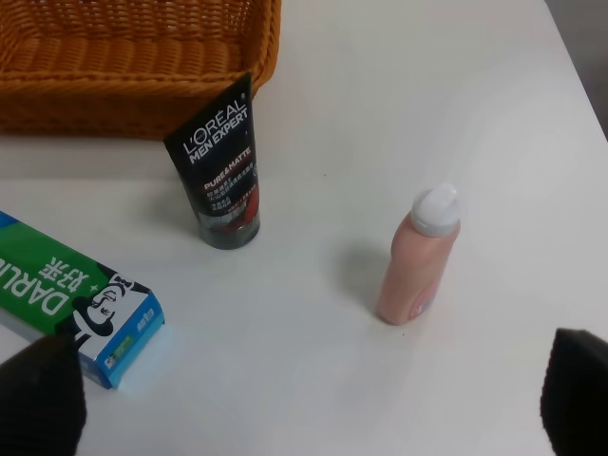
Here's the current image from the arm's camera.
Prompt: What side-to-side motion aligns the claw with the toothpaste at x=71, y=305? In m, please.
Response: left 0.15

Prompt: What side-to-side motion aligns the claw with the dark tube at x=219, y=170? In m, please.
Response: left 0.06

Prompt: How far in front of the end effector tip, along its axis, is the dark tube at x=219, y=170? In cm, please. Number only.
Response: 26

